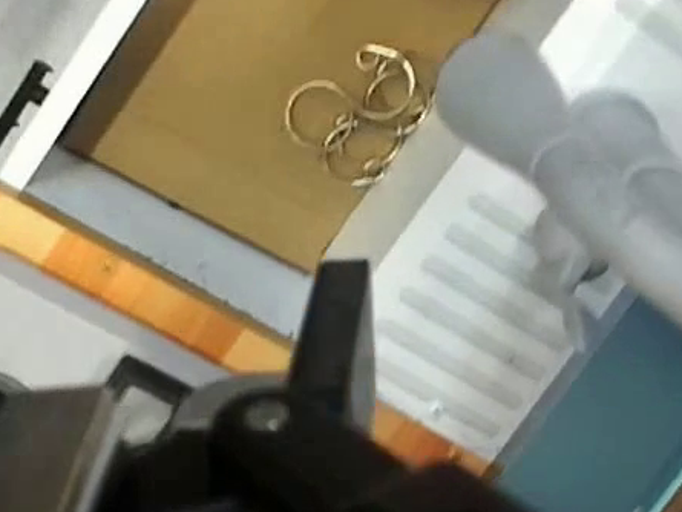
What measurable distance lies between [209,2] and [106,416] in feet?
1.512

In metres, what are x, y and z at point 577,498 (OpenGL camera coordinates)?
(0.090, -0.092, -0.426)

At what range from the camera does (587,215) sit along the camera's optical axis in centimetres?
32.0

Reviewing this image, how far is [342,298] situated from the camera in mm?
143

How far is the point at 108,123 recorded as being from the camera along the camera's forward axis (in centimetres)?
56.8

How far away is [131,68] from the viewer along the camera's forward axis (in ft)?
1.833

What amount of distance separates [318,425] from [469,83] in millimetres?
244

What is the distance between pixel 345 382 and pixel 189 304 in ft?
1.304

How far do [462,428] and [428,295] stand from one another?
0.241ft

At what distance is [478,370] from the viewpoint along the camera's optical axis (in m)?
0.540

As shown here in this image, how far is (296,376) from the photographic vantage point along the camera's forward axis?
132 mm

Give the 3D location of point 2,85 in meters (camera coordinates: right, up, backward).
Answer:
(-0.300, 0.155, -1.051)

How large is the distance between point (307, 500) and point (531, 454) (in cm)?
39.3

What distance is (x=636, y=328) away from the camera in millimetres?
441

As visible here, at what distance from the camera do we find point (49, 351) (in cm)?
50.6

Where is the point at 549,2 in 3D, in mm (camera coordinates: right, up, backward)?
(95, 116, -500)

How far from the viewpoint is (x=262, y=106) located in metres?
0.576

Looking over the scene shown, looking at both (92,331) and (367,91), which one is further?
(367,91)

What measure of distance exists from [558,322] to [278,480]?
43.8 centimetres
